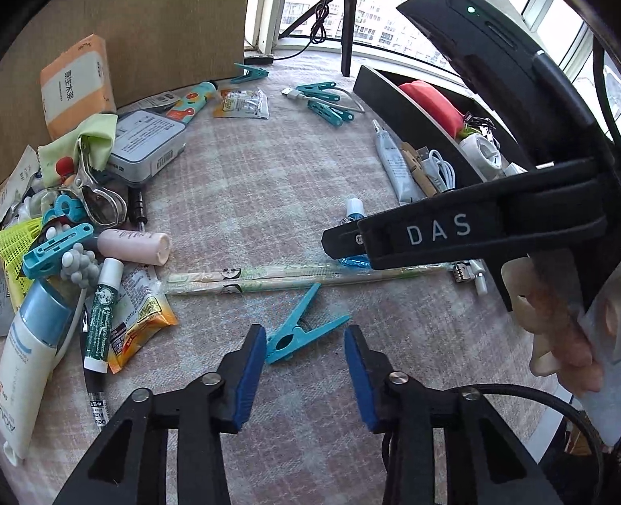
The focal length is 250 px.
> Let me know the depth of the checked worktop at (271, 187). (Unit: cm) Answer in a sentence.
The camera is separated from the checked worktop at (271, 187) by 18.5 cm.
> Is the metal tin at (151, 143) nearer to the point the photo was taken from than the pink bottle at (134, 245)?
no
> Taking 8 cm as the threshold, is the small blue bottle at (353, 211) beyond it from the camera?
yes
> How far does the red cushion at (431, 103) lie from the point of view of this shot? (Unit: cm) Answer in a sentence.
The camera's distance to the red cushion at (431, 103) comes out to 24.9 cm.
> Depth to the dark container at (403, 111), please. (Unit: cm) Answer in a sentence.
From the lens, the dark container at (403, 111) is about 24.2 cm away.
> Find the distance between pixel (426, 76) and the camera. (Unit: cm) Answer in a sentence.
Along the camera's viewing axis, pixel (426, 76) is 48.4 cm out.
